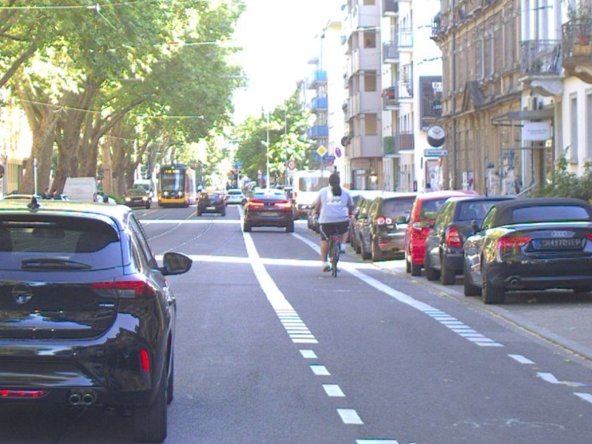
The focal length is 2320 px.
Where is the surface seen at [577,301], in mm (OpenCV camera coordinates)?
(3822, 1077, 31803)

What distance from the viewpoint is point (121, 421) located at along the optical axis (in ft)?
44.2

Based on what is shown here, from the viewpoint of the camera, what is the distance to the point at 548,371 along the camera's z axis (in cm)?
2068

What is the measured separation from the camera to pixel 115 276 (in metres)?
13.2

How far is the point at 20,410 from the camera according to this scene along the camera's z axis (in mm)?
12922

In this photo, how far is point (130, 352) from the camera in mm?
13088

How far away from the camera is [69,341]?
13.0 meters

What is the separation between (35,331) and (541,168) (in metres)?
64.5

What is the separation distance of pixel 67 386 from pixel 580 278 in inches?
723

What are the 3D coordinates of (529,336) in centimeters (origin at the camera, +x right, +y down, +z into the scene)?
(256, 125, 2573)

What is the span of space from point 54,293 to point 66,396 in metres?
0.57

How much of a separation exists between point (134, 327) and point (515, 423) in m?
3.77

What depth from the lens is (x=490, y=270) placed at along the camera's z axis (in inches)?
1328

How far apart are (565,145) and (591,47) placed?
40.2ft

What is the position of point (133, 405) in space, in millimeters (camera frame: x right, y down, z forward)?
(-927, 1041, 13217)

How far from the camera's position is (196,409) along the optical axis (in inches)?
639

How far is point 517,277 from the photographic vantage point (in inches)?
1205
